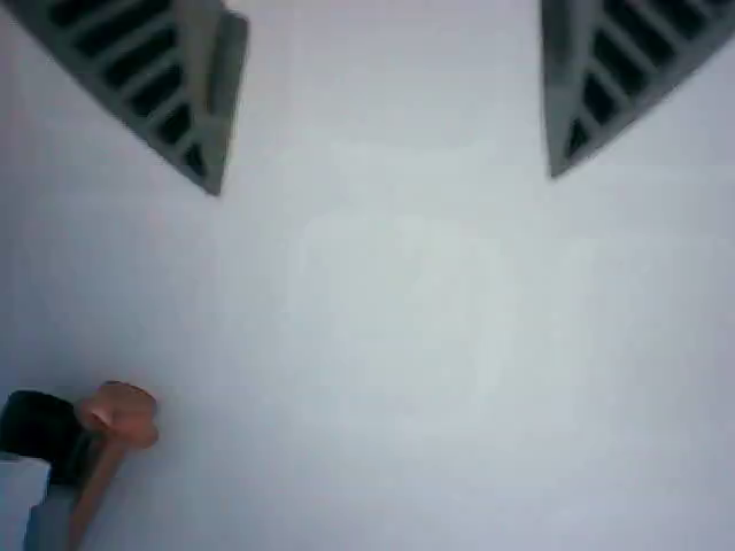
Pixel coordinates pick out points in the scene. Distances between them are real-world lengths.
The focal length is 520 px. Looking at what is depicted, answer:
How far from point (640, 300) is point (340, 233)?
16.4 centimetres

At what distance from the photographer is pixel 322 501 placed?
0.28 metres

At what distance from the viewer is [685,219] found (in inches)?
10.91

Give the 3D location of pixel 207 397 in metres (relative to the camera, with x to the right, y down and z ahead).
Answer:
(-0.087, 0.066, 0.282)

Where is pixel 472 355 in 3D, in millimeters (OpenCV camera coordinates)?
(56, 42, 277)

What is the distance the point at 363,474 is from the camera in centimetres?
27.5

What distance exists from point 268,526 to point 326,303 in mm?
121

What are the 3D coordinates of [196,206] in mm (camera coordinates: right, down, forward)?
(-95, -39, 290)

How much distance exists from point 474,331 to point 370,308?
0.06 meters

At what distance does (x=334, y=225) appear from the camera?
0.29 meters

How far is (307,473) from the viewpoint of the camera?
277 millimetres

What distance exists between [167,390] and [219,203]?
0.350 feet

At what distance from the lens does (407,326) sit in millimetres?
280

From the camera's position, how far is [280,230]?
0.946 ft

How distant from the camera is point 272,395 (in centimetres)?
28.1

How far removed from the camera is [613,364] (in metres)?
0.27

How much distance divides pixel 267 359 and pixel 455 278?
11.2cm

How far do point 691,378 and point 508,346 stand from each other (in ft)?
0.31
